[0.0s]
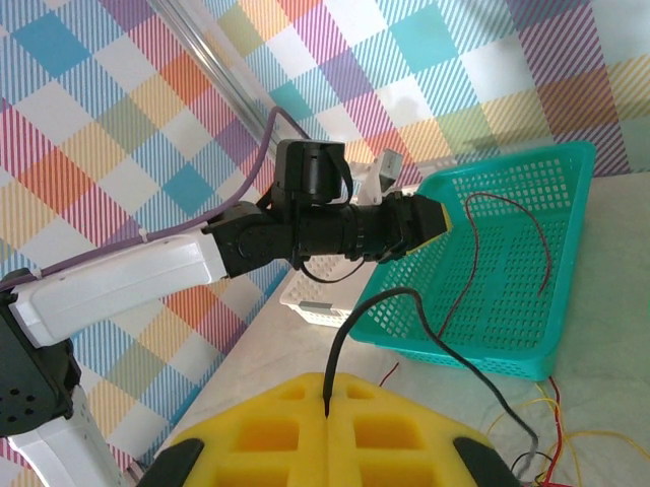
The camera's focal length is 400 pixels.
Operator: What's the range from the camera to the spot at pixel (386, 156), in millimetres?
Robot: Approximately 486 mm.
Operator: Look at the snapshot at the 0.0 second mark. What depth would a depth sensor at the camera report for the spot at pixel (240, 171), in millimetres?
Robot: Approximately 961 mm.
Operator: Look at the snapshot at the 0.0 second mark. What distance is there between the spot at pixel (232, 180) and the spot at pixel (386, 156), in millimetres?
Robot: Approximately 545 mm.
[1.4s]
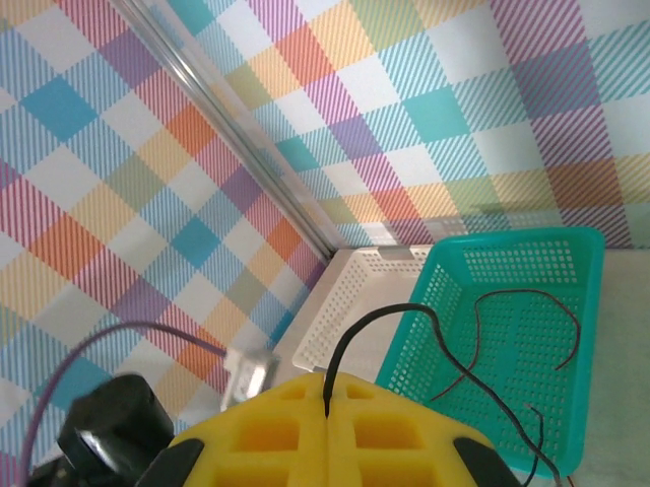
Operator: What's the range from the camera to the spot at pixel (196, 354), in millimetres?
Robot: Approximately 871 mm.
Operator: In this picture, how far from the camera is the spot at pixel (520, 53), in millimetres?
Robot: Approximately 509 mm.
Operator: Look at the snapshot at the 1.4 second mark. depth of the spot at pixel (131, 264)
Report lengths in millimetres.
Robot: Approximately 780 mm.
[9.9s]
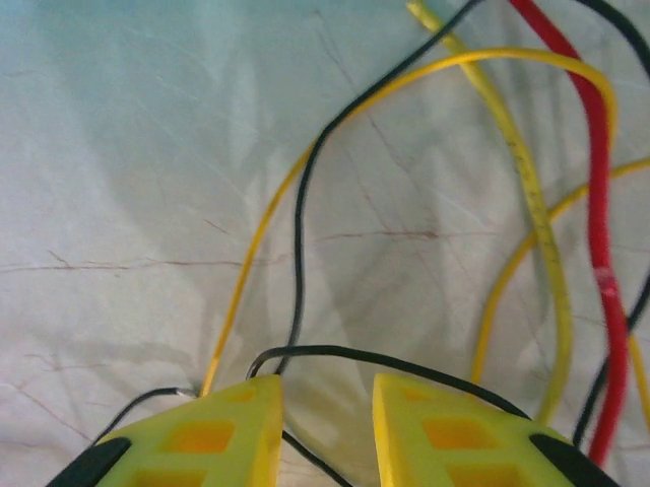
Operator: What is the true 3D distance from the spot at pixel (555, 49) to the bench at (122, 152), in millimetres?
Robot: Approximately 104 mm.
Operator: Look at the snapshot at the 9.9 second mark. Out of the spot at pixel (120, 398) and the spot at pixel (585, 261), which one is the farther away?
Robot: The spot at pixel (120, 398).
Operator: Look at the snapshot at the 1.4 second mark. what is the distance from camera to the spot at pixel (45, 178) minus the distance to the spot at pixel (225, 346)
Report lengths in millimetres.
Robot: Approximately -238 mm.
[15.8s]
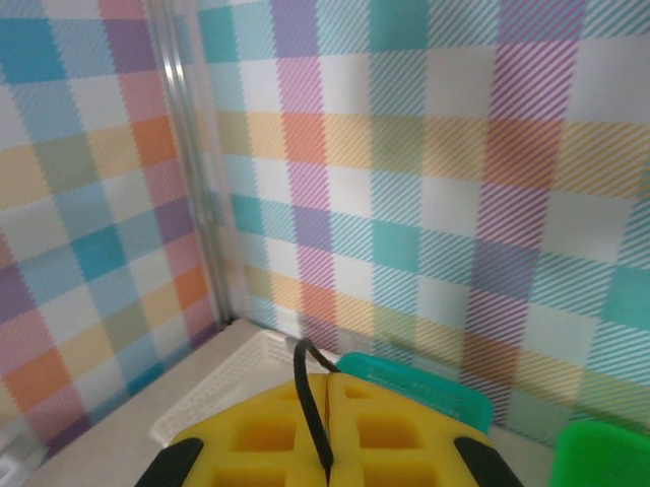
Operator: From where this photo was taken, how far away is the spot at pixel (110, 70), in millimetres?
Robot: Approximately 704 mm.
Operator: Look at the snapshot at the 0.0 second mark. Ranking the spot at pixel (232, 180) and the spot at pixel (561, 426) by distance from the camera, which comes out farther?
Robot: The spot at pixel (232, 180).
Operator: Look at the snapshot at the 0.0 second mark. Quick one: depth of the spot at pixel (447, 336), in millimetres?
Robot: Approximately 563 mm.
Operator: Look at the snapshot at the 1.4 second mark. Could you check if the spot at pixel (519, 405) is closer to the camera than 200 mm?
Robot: No.
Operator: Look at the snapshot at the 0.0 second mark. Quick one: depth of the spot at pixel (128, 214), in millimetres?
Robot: Approximately 790 mm.
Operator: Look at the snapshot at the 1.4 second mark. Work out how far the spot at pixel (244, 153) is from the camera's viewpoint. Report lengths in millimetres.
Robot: Approximately 947 mm.
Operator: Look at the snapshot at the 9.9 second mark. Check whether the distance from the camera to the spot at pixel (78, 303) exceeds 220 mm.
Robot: No.
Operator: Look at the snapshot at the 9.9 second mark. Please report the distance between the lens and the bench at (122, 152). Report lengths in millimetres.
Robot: Approximately 103 mm.
